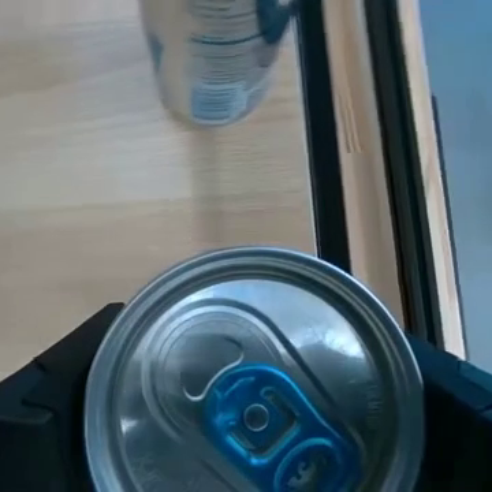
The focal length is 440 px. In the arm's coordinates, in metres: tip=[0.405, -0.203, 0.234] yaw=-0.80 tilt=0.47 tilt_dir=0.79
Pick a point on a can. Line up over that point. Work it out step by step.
Can: pixel (253, 391)
Where the gripper would land: (242, 320)
Error right in the image ≈ -0.001 m
Error up in the image ≈ -0.009 m
Image right, in the arm's axes = (cos(yaw), sin(yaw)) = (cos(-0.80), sin(-0.80)) = (0.697, -0.717)
Image up, in the arm's axes = (-sin(yaw), cos(yaw)) = (0.717, 0.697)
Move = error right × image right + error up × image up = -0.001 × (0.697, -0.717) + (-0.009) × (0.717, 0.697) = (-0.007, -0.006) m
New position = tip + move = (0.405, -0.203) + (-0.007, -0.006) = (0.398, -0.209) m
Distance to move = √((-0.007)² + (-0.006)²) = 0.009 m
Lined up already (within 0.02 m)? 0.009 < 0.02, so yes
